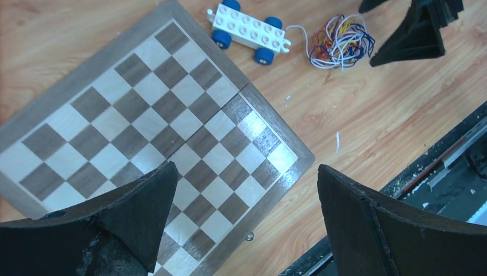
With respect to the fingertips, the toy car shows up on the left side of the frame.
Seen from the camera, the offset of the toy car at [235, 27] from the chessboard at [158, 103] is 9.2 cm right, 10.4 cm up and 2.5 cm forward.
